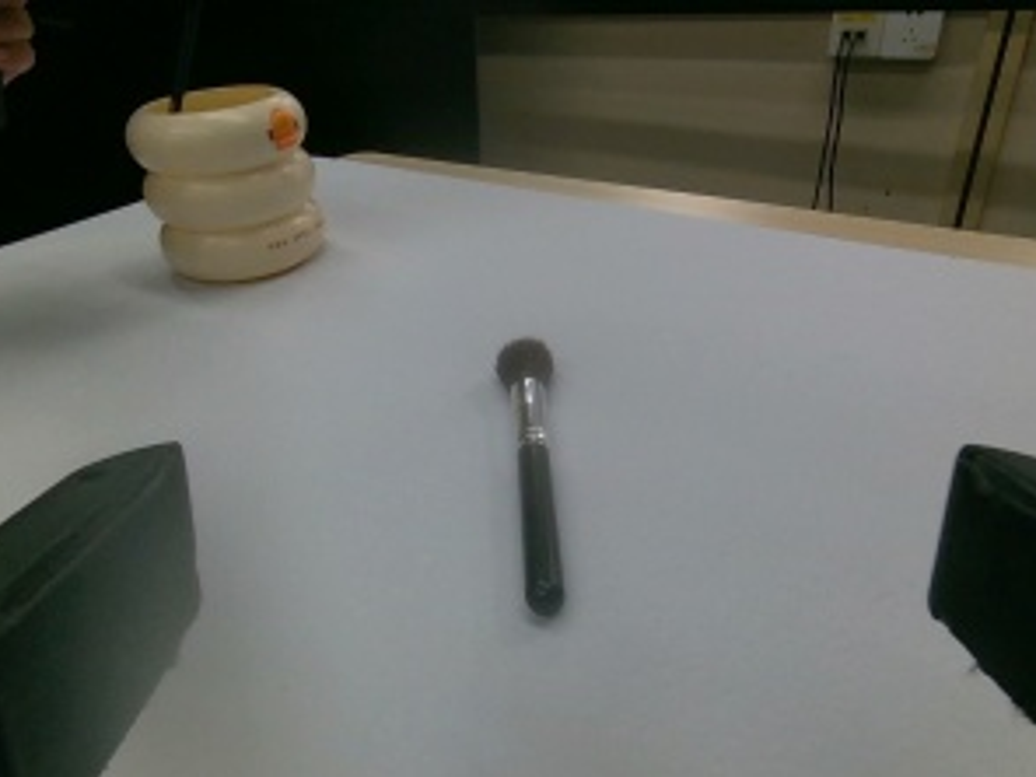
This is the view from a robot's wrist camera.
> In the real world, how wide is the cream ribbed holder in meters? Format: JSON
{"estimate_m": 0.097}
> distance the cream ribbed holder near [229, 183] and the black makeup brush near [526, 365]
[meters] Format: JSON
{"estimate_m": 0.222}
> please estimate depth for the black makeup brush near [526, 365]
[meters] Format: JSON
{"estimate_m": 0.321}
